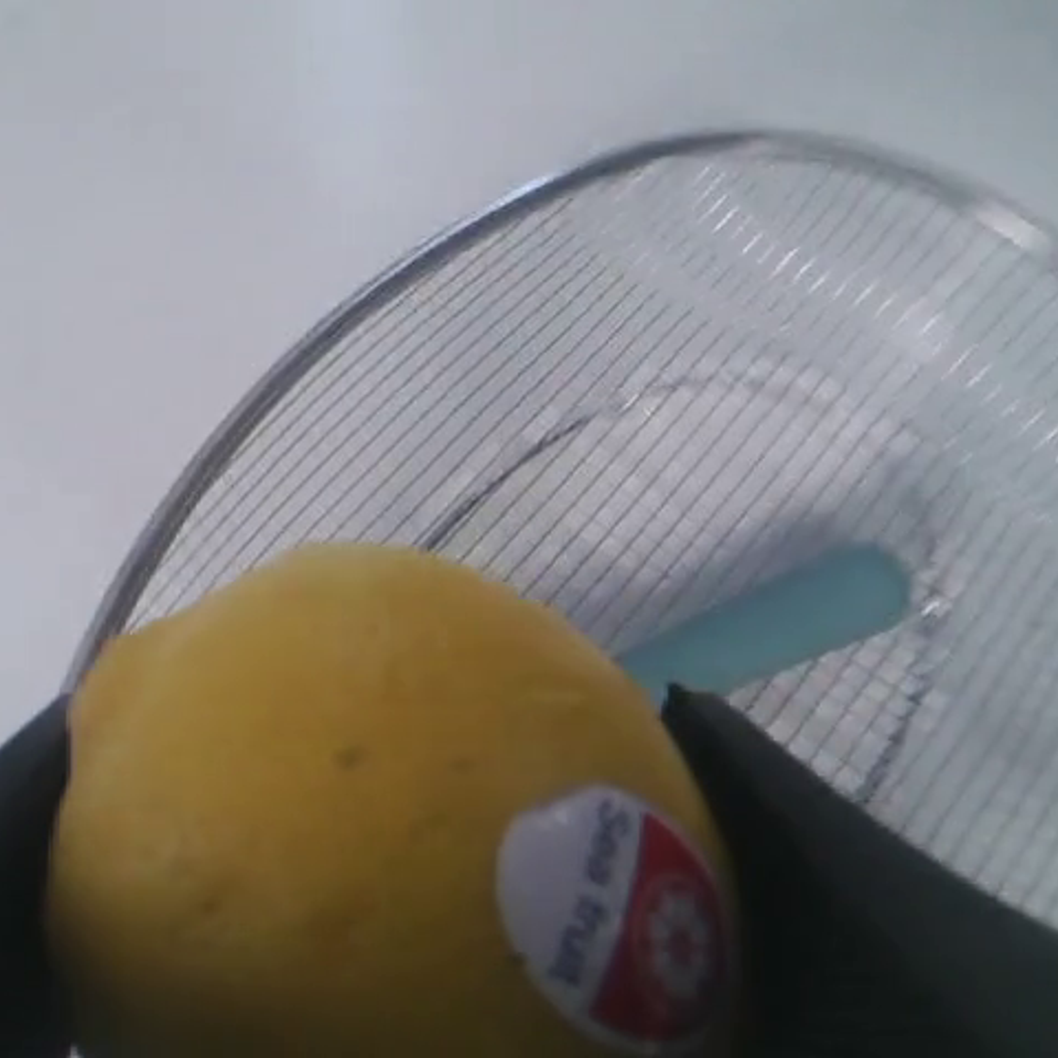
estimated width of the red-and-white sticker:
2 centimetres
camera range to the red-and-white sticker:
8 centimetres
